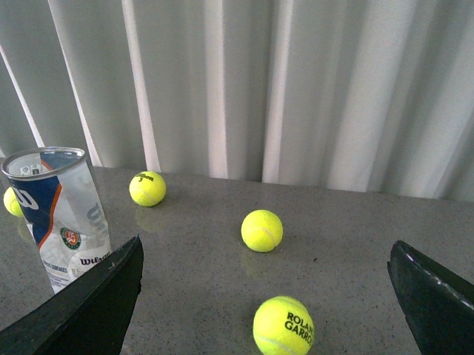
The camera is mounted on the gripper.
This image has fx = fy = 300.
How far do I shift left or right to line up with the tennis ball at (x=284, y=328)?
right: 3.9 cm
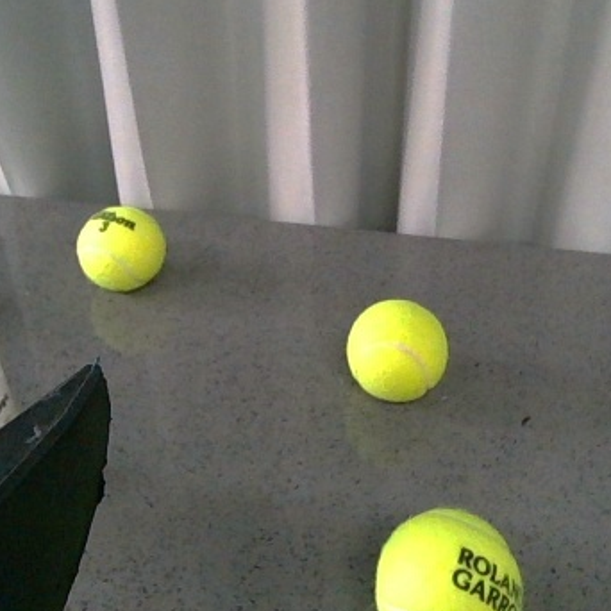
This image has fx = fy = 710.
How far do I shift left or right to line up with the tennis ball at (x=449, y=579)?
right: 3.9 cm
